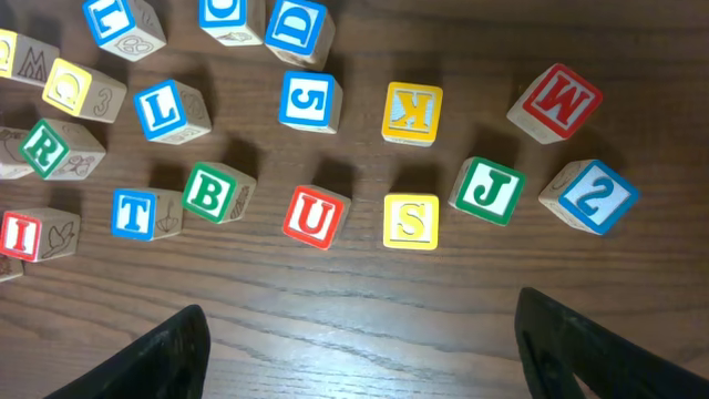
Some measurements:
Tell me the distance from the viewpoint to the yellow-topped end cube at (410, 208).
0.200 meters.
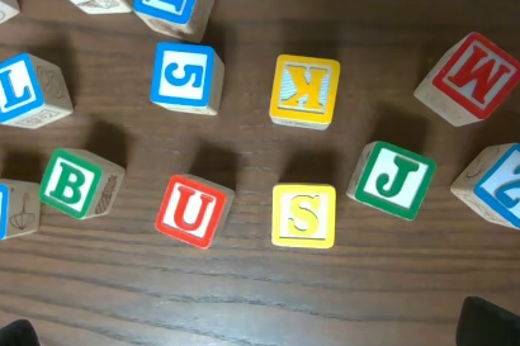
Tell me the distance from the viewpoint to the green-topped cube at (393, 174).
0.191 meters.
